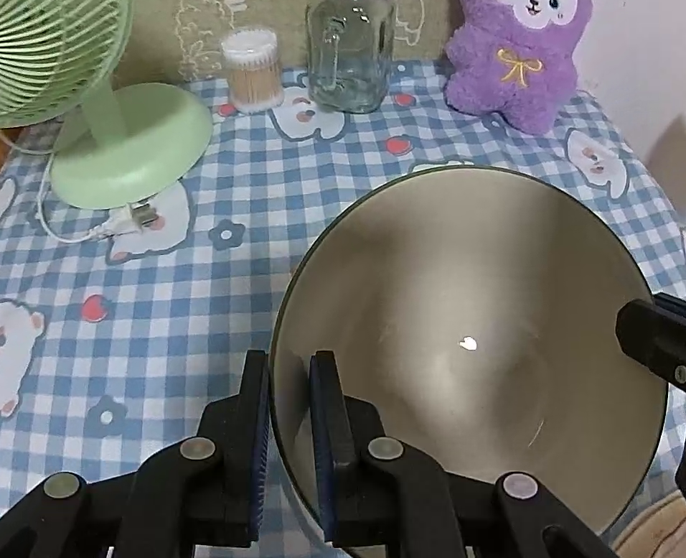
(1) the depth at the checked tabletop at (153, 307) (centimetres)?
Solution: 29.3 cm
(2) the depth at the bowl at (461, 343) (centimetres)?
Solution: 16.3 cm
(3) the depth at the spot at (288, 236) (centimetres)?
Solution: 32.9 cm
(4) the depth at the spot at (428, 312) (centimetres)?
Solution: 15.7 cm
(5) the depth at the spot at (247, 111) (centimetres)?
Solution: 40.6 cm
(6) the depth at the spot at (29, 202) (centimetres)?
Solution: 33.9 cm
